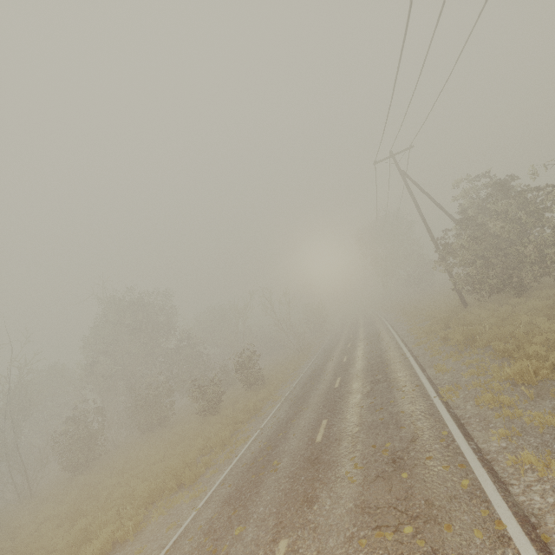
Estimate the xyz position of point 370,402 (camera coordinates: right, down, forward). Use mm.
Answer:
(3223, 4332, 9594)

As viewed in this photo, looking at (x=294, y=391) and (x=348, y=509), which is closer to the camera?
(x=348, y=509)

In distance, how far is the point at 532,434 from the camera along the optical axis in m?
5.39

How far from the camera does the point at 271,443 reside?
10.0m

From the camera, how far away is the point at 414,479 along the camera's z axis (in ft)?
17.3

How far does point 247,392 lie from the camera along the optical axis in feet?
73.7

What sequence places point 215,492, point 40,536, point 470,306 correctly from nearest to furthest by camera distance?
point 215,492
point 40,536
point 470,306

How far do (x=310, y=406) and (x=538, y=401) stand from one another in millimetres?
7911

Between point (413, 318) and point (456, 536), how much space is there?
21.5 m

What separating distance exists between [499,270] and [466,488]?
1420 centimetres

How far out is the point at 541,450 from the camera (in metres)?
4.95

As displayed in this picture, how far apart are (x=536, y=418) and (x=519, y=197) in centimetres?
1221

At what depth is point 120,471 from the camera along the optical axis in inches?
617

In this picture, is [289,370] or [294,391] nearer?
[294,391]

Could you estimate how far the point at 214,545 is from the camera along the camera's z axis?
5.93 m

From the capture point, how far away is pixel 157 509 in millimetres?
9438

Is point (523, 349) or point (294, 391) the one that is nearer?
point (523, 349)

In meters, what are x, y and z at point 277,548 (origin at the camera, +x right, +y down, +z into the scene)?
(0.01, 4.89, 5.00)

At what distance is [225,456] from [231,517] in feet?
16.0

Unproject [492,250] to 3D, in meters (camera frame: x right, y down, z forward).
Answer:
(11.90, -1.51, 15.32)

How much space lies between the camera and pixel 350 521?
16.1 feet

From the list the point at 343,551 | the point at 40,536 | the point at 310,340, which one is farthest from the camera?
the point at 310,340

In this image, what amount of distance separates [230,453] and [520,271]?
682 inches
